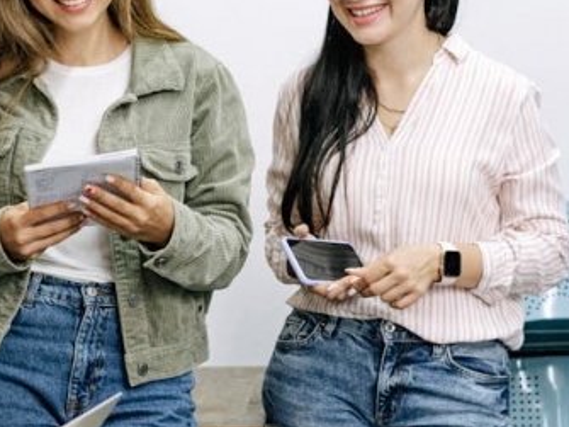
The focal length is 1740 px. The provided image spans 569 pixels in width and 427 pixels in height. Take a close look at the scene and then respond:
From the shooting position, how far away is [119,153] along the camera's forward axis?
3074mm

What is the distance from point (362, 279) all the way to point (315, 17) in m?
1.28

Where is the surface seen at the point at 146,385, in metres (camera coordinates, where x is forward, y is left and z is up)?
(3.26, 0.26, -0.32)

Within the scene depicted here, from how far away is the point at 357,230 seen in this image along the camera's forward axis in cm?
346

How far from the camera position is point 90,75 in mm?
3387

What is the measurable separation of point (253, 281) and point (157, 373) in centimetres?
121

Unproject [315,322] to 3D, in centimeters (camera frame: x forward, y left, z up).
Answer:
(343, -6, -21)

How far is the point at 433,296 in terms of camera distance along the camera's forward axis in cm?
336

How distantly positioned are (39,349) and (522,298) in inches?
45.0

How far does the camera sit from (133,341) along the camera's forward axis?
3220 millimetres

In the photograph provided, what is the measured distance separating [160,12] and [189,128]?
1095 mm

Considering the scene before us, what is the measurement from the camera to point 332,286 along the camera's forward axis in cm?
328

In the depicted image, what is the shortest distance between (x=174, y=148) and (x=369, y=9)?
1.58 feet

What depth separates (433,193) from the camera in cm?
342

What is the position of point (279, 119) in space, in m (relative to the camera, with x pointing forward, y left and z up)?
(3.59, 0.01, 0.19)

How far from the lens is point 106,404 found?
252cm

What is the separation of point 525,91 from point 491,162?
170 mm

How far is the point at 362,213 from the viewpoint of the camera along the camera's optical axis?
3451 millimetres
